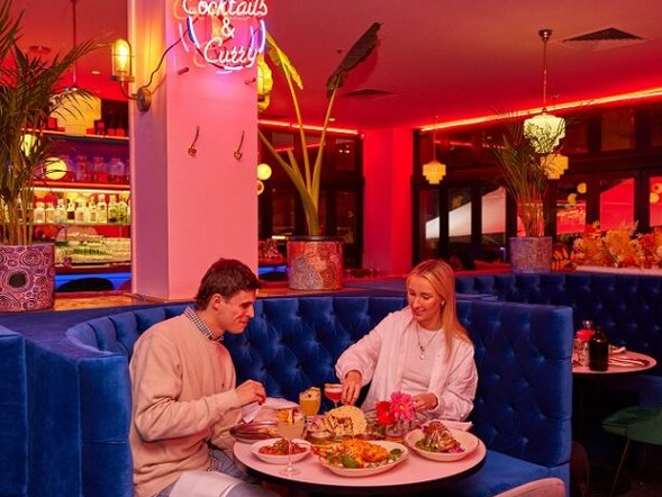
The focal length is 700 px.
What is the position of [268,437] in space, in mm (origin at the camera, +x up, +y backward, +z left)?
(-708, -2647, 232)

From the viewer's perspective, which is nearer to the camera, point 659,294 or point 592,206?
point 659,294

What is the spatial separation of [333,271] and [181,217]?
95cm

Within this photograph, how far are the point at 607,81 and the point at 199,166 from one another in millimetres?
7049

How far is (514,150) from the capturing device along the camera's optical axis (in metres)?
5.59

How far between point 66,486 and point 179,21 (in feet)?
8.32

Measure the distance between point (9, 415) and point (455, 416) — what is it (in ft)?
5.99

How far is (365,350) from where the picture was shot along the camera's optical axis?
3.43m

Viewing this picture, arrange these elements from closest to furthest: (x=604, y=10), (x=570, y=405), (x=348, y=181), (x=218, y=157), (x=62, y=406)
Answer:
(x=62, y=406), (x=570, y=405), (x=218, y=157), (x=604, y=10), (x=348, y=181)

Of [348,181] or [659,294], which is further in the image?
[348,181]

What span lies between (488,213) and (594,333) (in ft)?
27.7

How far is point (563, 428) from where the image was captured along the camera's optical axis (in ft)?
10.4

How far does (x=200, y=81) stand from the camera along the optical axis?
149 inches

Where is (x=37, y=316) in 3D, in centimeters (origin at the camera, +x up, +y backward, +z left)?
(-28, -299, 119)

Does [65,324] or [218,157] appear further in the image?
[218,157]

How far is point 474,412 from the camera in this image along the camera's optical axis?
3.58 metres

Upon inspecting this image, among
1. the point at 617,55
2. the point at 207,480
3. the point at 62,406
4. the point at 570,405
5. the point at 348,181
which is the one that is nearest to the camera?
the point at 62,406

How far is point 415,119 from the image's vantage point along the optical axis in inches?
490

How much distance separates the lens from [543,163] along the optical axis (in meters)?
5.55

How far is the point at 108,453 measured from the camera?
1.92 meters

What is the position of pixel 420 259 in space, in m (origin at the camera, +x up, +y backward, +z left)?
(-0.21, -13.50, -1.75)

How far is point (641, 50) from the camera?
7.40 meters

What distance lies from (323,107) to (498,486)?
8933 millimetres
